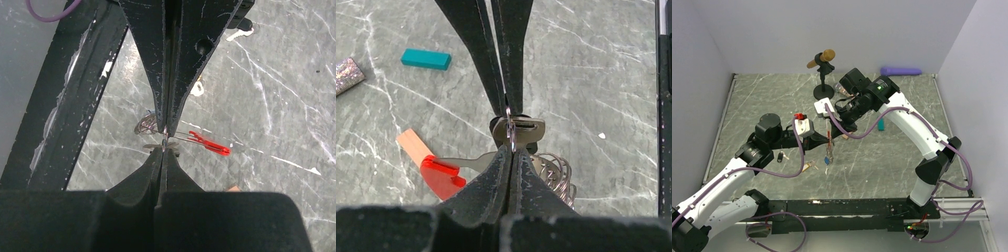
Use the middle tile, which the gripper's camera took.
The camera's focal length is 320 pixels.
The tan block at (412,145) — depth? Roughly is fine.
44 centimetres
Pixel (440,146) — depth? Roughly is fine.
45 centimetres
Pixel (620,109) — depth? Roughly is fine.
44 centimetres
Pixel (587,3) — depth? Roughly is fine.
55 centimetres
